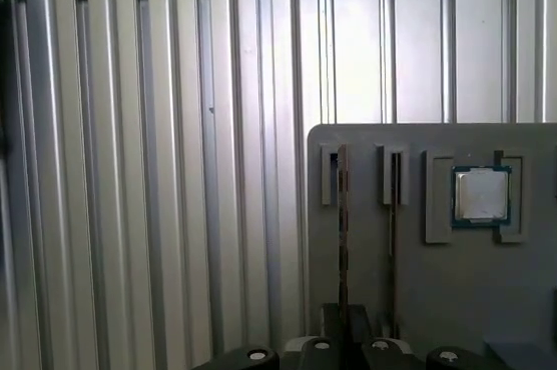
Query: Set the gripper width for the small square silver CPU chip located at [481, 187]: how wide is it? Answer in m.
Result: Looks like 0.035 m.
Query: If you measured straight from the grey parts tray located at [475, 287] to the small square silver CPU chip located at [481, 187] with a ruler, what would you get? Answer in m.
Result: Looks like 0.067 m.
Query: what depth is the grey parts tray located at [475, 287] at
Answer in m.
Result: About 0.256 m.
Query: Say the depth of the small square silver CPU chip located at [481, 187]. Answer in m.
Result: 0.240 m or so.
